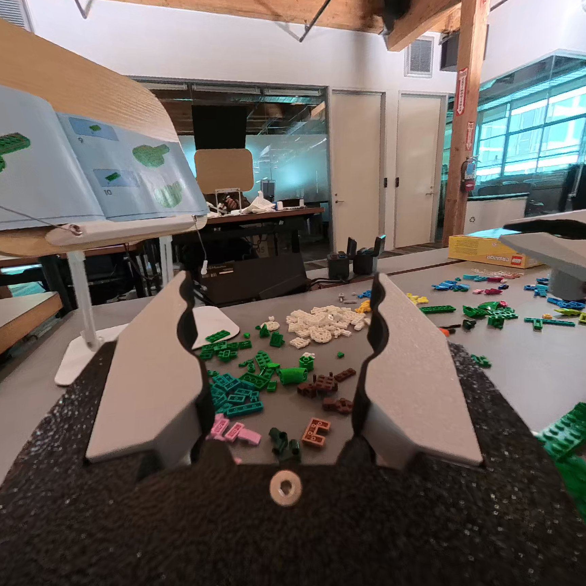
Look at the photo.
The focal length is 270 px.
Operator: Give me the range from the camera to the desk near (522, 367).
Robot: Measured from the camera, the desk near (522, 367) is 0.9 ft away.
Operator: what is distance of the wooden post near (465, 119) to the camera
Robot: The estimated depth of the wooden post near (465, 119) from the camera is 10.8 ft.
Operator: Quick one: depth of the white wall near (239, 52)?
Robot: Measured from the camera, the white wall near (239, 52) is 11.0 ft away.
